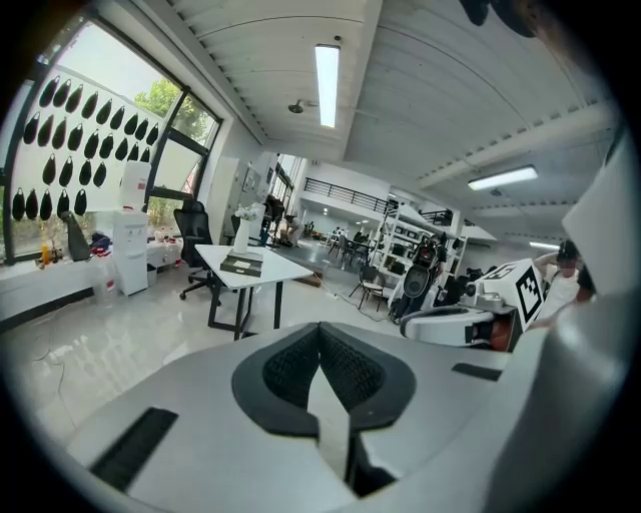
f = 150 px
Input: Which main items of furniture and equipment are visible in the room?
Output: White table, black office chair, water dispenser, shelving, ceiling lights, robotic equipment
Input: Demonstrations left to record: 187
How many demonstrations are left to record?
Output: 187 demonstrations
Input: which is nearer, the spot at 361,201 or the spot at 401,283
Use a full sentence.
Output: Measured from the camera, the closer of the spot at 361,201 and the spot at 401,283 is the spot at 401,283.
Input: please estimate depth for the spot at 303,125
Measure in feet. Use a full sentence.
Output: By my estimate, the spot at 303,125 is 7.7 ft from the camera.
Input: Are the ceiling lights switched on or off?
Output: The ceiling lights are switched on.
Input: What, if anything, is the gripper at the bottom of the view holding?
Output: Nothing
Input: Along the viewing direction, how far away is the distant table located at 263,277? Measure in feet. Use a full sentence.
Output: The z-distance from the camera to the distant table located at 263,277 is 2.8 ft.
